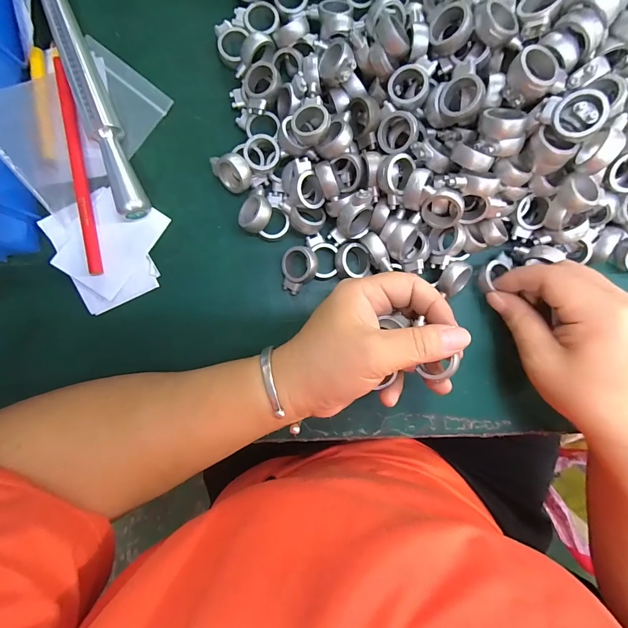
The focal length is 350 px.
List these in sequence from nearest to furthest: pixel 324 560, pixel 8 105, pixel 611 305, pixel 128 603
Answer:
1. pixel 128 603
2. pixel 324 560
3. pixel 611 305
4. pixel 8 105

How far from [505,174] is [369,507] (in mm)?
226

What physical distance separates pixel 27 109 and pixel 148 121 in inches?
2.98

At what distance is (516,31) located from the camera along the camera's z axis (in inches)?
8.35

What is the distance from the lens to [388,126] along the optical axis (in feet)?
0.802

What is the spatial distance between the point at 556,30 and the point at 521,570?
0.308m

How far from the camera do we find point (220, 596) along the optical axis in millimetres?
147

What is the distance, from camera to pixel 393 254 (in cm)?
24.1

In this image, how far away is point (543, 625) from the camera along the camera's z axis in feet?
0.568

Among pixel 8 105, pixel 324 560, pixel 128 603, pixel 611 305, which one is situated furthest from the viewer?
pixel 8 105

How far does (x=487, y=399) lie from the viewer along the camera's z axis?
26.8 centimetres

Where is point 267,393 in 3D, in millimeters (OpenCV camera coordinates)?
(-26, 45, 197)

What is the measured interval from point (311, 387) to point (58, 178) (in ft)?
0.783

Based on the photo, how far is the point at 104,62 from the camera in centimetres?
25.8

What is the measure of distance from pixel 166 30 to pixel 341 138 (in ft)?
0.530

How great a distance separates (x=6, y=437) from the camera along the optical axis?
0.189 metres

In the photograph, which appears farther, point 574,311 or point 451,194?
point 451,194

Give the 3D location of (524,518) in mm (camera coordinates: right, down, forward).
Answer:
(216, 210, 359)

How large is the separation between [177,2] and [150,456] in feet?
1.035

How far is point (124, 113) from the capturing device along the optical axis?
261mm

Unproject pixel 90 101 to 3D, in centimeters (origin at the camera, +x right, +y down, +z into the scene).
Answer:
(-15.5, -14.7, 24.2)

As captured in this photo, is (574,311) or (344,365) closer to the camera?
(344,365)

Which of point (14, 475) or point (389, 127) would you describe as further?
point (389, 127)
